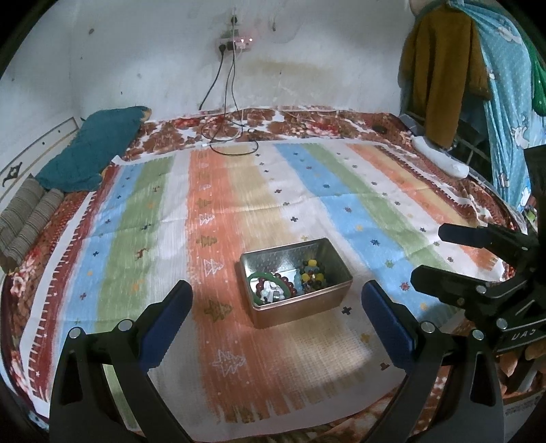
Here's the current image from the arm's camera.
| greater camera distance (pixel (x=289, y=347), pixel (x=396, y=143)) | pixel (x=396, y=143) |
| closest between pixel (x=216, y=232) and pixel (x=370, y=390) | pixel (x=370, y=390) |
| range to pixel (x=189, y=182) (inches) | 21.3 |
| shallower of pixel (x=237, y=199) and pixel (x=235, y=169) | pixel (x=237, y=199) |
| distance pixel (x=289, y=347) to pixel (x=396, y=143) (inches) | 46.0 |
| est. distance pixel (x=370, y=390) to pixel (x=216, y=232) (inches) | 14.9 |
